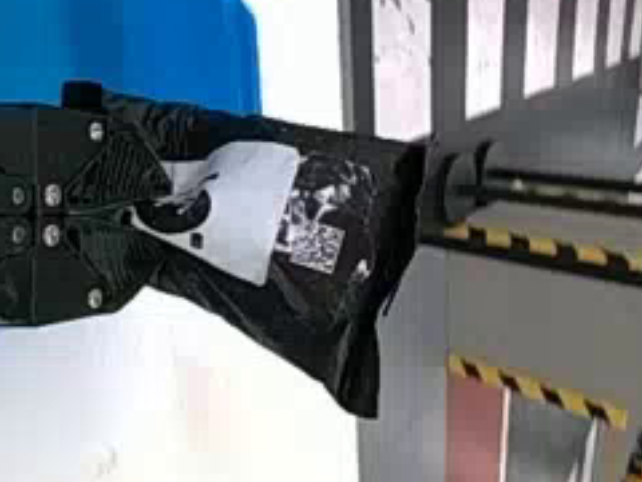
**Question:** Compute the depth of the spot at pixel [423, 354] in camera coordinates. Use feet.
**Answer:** 8.4 ft.

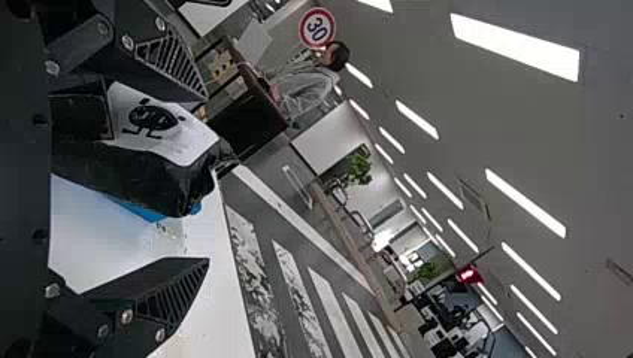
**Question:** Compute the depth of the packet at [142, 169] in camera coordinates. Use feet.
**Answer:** 0.5 ft.

